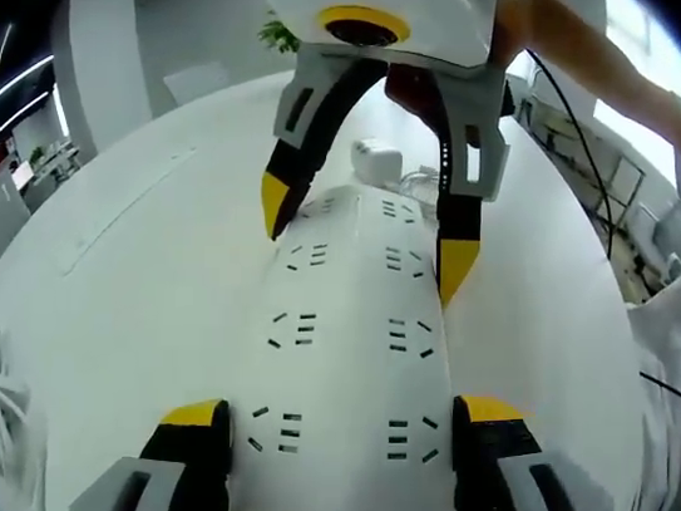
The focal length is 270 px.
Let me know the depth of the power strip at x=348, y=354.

approximately 10cm

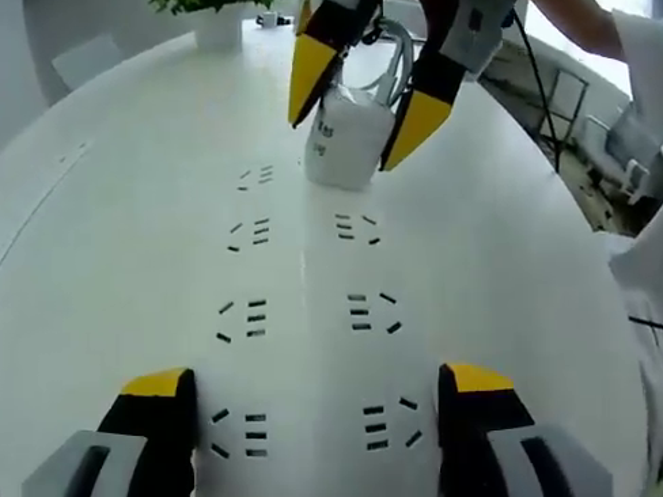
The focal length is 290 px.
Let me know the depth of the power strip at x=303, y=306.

approximately 11cm

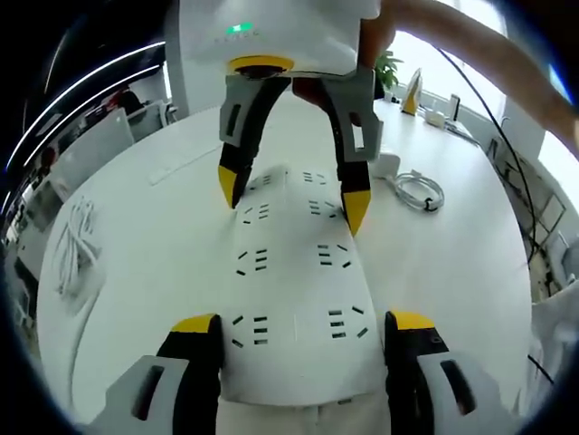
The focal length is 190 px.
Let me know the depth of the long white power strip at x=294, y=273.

approximately 11cm

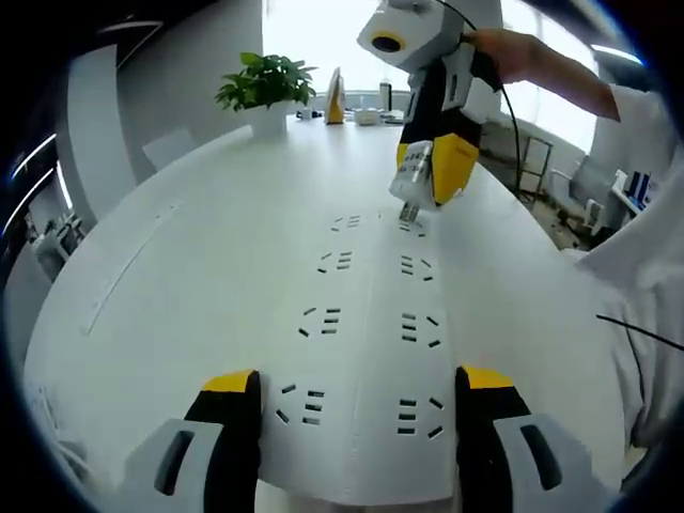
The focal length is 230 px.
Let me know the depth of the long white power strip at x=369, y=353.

approximately 10cm

